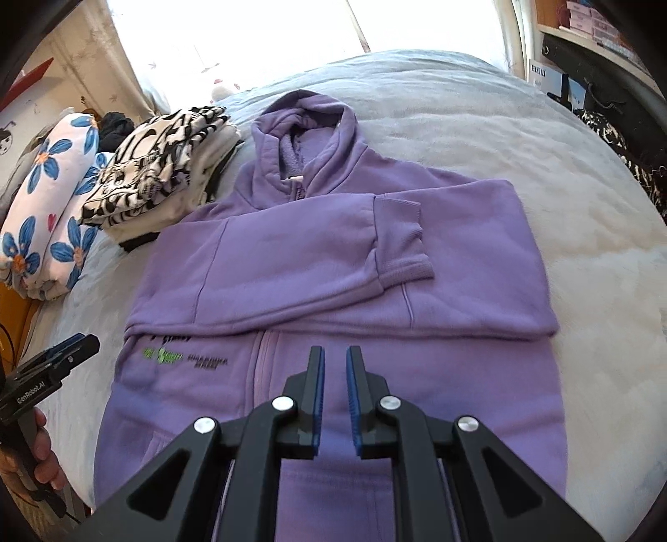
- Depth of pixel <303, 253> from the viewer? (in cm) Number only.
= 24.0
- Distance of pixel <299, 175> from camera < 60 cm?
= Yes
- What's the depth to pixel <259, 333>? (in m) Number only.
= 0.222
